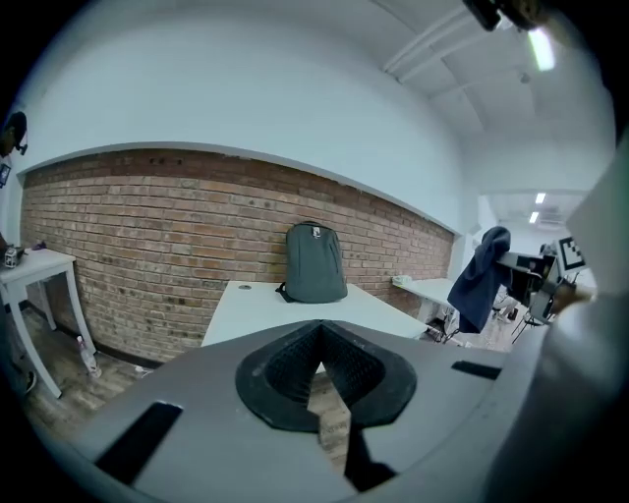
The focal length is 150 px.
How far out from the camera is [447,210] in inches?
53.74

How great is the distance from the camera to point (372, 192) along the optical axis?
945 mm

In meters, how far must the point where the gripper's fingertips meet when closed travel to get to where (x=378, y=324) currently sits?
0.531

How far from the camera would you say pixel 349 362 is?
0.243ft

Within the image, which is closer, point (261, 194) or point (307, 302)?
point (307, 302)

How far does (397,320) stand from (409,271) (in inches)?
38.77

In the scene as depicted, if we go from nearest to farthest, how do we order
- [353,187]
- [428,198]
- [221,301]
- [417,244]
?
[221,301] → [353,187] → [428,198] → [417,244]

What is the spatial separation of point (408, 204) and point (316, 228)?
0.794m

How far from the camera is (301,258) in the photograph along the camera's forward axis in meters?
0.660

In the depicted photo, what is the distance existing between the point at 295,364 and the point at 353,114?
3.949ft

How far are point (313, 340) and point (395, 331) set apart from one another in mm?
539

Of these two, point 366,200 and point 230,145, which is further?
point 366,200

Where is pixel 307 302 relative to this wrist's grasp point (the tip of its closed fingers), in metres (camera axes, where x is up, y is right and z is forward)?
(-0.178, -0.053, 0.518)

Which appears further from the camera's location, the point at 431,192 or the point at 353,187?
the point at 431,192

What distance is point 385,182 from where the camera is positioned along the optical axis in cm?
91.8

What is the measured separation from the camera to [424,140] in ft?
3.550

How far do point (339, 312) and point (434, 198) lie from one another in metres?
1.472

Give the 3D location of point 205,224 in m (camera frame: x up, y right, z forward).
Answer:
(0.133, -0.586, 0.666)

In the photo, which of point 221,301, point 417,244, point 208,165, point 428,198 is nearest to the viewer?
point 221,301

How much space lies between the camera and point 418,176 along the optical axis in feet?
3.512

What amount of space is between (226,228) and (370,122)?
45.61 inches

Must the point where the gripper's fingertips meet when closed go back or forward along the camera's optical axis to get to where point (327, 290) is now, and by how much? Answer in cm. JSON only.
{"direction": "forward", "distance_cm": 53.4}

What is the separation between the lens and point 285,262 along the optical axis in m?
0.860

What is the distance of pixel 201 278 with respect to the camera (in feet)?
2.237

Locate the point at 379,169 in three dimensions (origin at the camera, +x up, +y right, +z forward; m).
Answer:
(0.543, 0.422, 0.886)

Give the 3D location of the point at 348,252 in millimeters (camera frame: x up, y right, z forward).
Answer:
(-23, 218, 1024)

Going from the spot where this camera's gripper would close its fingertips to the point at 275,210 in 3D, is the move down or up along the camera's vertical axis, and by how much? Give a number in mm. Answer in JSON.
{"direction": "up", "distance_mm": 274}
